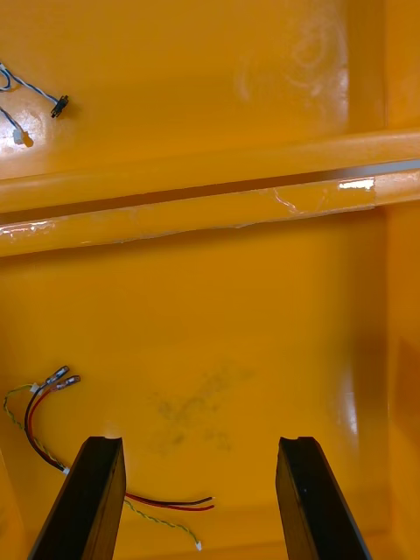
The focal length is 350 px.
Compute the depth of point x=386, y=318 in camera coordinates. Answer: 24.2 cm
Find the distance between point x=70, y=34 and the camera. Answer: 20.0 cm
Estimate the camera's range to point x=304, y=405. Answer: 25.7 cm
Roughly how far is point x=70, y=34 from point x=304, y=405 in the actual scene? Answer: 28.9 cm
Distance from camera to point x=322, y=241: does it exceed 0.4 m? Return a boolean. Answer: false
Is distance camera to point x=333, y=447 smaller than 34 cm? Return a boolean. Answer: true
